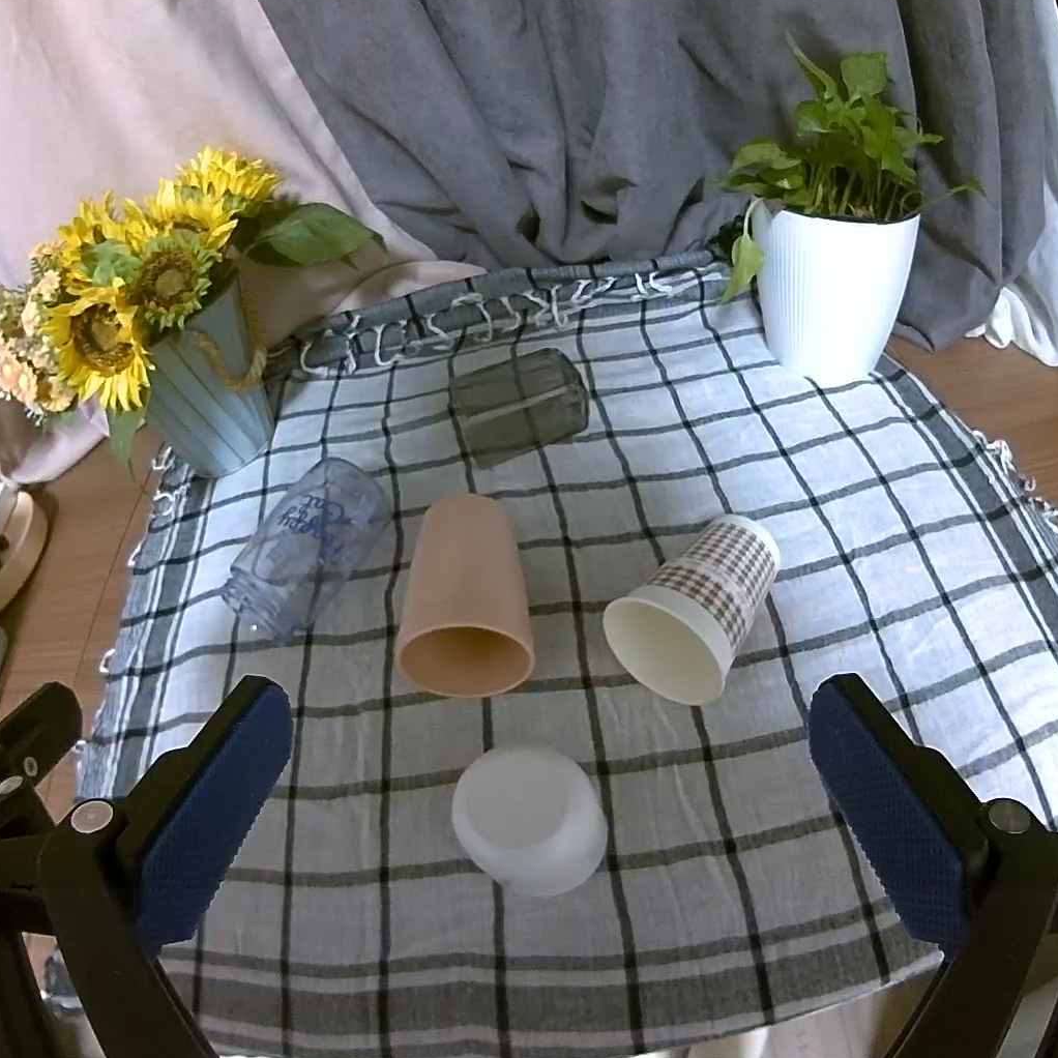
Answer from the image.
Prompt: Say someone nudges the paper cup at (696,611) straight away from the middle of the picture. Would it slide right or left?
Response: right

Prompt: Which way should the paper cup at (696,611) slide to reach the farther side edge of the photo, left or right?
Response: left

